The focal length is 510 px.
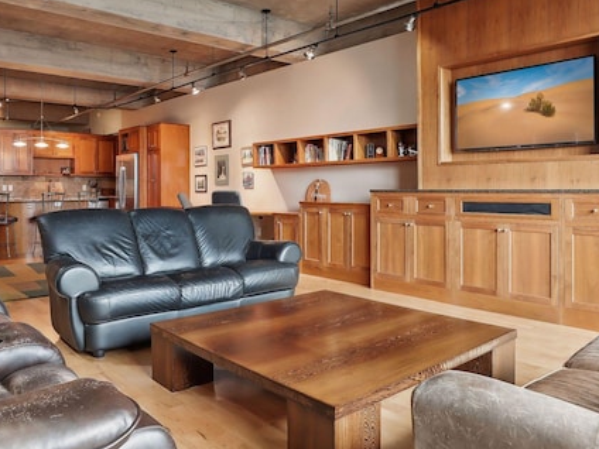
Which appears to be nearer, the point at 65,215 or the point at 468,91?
the point at 65,215

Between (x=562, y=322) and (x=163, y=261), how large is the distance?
3.28m

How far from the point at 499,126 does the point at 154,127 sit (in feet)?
22.2

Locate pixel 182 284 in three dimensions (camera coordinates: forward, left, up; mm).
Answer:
(3589, 828, -423)

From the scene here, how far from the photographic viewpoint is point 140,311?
11.1 ft

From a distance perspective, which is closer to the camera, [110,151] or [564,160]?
[564,160]

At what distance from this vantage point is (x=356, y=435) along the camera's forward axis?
6.28 ft

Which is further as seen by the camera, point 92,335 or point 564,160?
point 564,160

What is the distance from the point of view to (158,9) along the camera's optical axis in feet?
18.5

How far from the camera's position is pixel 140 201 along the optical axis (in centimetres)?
1030

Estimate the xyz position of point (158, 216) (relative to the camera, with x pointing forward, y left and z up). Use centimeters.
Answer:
(428, 120, 7)

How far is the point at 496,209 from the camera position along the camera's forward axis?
464cm

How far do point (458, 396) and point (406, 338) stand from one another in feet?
4.35

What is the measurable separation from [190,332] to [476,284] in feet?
10.1

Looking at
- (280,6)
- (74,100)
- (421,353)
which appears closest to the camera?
(421,353)

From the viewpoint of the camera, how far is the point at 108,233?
3923mm

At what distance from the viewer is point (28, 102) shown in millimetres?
12166

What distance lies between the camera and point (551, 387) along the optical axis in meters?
1.73

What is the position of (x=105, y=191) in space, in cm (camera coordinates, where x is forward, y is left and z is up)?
(1309, 511, 87)

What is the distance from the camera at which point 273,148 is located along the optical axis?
7.56 metres

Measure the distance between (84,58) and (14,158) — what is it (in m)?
4.66

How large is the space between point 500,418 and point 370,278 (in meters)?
4.65

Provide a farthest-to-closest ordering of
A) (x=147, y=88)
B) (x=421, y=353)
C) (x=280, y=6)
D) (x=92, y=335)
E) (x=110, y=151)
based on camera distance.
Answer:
(x=110, y=151) > (x=147, y=88) > (x=280, y=6) > (x=92, y=335) > (x=421, y=353)
